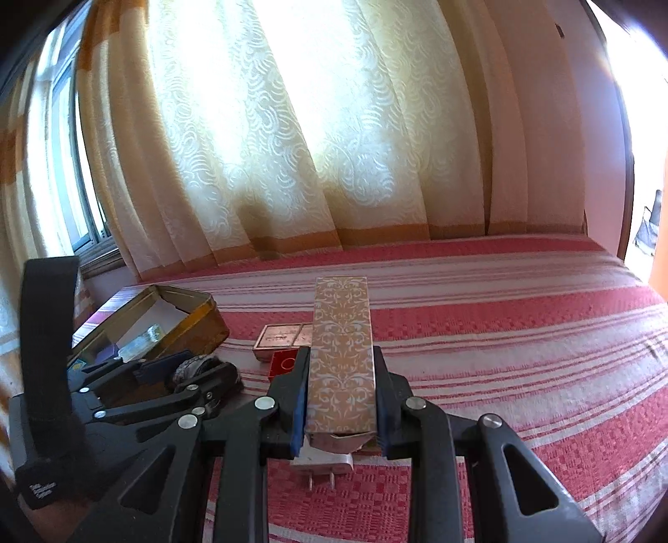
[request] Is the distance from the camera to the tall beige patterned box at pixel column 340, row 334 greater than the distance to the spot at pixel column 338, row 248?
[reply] No.
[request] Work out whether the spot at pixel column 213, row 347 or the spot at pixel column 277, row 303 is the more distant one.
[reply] The spot at pixel column 277, row 303.
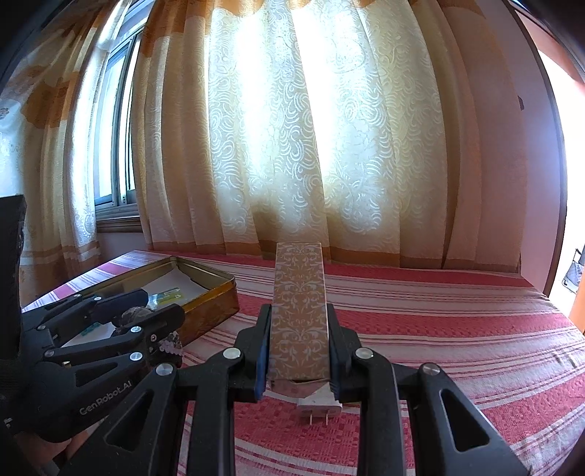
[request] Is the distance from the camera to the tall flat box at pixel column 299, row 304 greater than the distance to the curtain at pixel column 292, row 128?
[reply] No.
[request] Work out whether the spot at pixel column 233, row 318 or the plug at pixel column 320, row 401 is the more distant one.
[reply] The spot at pixel column 233, row 318.
